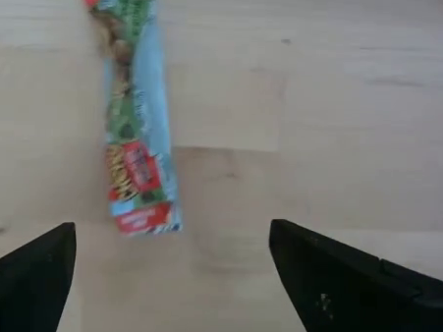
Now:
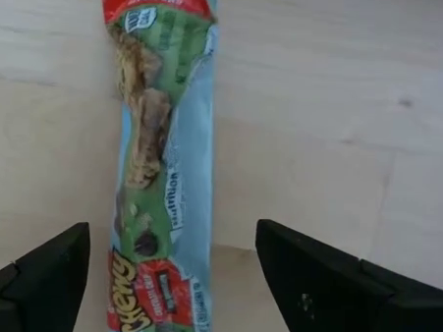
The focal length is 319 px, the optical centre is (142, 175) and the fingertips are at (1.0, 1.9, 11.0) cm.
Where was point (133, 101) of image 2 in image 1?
[109, 50]
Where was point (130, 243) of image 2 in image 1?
[117, 133]
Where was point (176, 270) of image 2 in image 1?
[147, 150]
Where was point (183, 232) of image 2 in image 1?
[150, 131]
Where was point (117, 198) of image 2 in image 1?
[106, 110]
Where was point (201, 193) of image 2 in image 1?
[159, 106]
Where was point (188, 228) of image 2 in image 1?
[153, 130]
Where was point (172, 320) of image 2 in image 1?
[150, 186]
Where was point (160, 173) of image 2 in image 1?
[131, 90]
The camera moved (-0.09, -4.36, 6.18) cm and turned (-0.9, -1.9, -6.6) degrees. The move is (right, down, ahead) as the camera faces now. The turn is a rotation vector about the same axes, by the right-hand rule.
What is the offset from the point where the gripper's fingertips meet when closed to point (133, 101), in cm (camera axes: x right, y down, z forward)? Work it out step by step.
Same point in image 1: (109, 50)
Lens distortion: small
With the camera's turn undone = (109, 50) rotated by (0.9, 1.9, 6.6) degrees = (134, 42)
Disparity in y = 42 - 101 = -59 px
Pixels from centre = 42 - 175 = -133 px
Depth = (focal length * move down - pixels from centre * move ahead) / disparity = (319 * (-4.36) - (-133) * 6.18) / (-59) = (-1390.84 - (-821.94)) / (-59) = -568.9 / (-59) = 9.6 cm
Right of the camera = (x - centre x) * depth / focal length = (133 - 142) * 9.6 / 319 = -0.3 cm
Down from the camera = (y - centre y) * depth / focal length = (101 - 175) * 9.6 / 319 = -2.2 cm
From the fingertips = (right, down, depth) - fingertips = (-0.3, -2.2, 9.6) - (1.0, 1.9, 11.0) = (-1.3, -4.1, -1.4) cm
Is that point where the fingertips would close? no
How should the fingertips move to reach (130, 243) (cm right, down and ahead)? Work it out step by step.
Same point in image 1: (117, 133)
Lens distortion: small
With the camera's turn undone = (117, 133) rotated by (0.9, 1.9, 6.6) degrees = (133, 126)
Disparity in y = 126 - 243 = -117 px
Pixels from centre = 126 - 175 = -49 px
Depth = (focal length * move down - pixels from centre * move ahead) / disparity = (319 * (-4.36) - (-49) * 6.18) / (-117) = (-1390.84 - (-302.82)) / (-117) = -1088.02 / (-117) = 9.3 cm
Right of the camera = (x - centre x) * depth / focal length = (130 - 142) * 9.3 / 319 = -0.3 cm
Down from the camera = (y - centre y) * depth / focal length = (243 - 175) * 9.3 / 319 = 2.0 cm
From the fingertips = (right, down, depth) - fingertips = (-0.3, 2.0, 9.3) - (1.0, 1.9, 11.0) = (-1.3, 0.1, -1.7) cm
Is that point where the fingertips would close? yes
